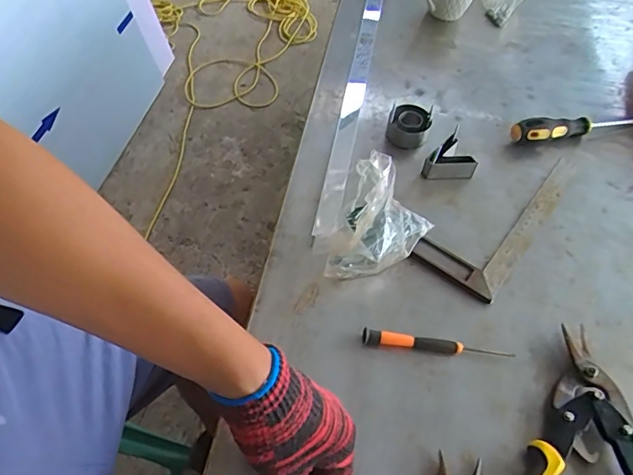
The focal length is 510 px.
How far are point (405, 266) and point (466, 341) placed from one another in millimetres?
99

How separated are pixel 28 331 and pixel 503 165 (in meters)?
0.569

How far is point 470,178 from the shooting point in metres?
0.630

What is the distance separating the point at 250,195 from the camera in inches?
61.22

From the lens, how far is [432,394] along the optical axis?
0.476 metres

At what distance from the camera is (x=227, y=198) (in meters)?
1.544

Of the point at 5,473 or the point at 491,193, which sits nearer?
the point at 5,473

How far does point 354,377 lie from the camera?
48.7 centimetres

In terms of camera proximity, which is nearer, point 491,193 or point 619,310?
point 619,310

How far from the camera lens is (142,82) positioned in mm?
1709

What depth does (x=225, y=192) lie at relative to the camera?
1557 mm

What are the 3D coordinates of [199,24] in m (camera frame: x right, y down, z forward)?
(-0.470, -0.857, 2.030)

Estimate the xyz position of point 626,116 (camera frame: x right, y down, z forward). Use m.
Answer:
(0.434, -0.170, 0.712)

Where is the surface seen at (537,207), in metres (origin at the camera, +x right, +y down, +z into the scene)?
(0.262, -0.036, 0.604)

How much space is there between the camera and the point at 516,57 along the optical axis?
2.557 feet

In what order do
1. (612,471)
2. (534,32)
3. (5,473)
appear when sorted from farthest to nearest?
(534,32) > (612,471) > (5,473)

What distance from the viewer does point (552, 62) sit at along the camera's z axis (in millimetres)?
788

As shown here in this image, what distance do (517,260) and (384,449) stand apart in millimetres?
250

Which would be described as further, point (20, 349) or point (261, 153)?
point (261, 153)

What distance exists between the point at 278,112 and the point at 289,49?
15.25 inches

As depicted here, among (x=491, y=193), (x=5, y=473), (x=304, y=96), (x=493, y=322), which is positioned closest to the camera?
(x=5, y=473)

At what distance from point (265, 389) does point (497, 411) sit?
25.2 centimetres

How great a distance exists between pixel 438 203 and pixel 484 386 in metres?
0.219
